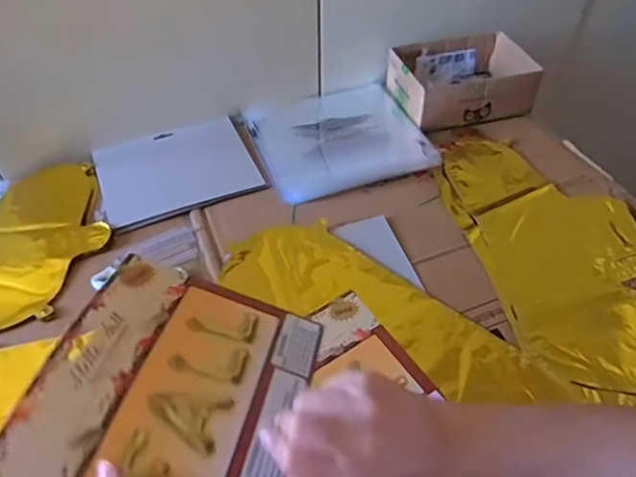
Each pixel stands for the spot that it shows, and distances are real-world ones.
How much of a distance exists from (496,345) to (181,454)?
0.347m

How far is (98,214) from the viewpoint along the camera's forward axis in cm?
67.1

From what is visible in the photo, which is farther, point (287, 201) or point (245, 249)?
point (287, 201)

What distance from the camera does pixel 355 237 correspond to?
2.131 feet

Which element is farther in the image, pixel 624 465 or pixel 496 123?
pixel 496 123

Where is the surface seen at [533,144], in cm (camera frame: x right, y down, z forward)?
(31.1, -13.6, 78.5)

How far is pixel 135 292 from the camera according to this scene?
1.310 ft

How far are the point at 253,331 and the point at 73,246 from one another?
32.1 centimetres

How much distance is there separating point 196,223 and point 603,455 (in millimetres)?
480

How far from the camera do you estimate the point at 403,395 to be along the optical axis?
351mm

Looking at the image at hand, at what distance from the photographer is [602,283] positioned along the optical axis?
0.609m

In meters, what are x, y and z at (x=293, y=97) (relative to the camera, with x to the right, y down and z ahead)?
(-0.037, -0.215, 0.827)

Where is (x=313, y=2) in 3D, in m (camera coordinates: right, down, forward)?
(-0.007, -0.323, 0.744)

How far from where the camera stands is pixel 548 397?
1.682 ft

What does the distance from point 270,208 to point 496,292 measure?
28.5 cm

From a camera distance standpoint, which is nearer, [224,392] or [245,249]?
[224,392]

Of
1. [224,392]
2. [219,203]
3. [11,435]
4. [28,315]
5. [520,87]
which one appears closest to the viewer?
[11,435]

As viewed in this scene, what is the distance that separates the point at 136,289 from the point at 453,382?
31.0cm

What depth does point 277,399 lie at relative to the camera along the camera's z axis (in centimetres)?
36.1

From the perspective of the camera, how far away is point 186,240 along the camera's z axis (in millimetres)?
635

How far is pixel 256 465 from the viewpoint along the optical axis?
0.325 metres

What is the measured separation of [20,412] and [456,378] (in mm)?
375

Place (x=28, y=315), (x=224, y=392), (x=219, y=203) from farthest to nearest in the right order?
(x=219, y=203) > (x=28, y=315) > (x=224, y=392)
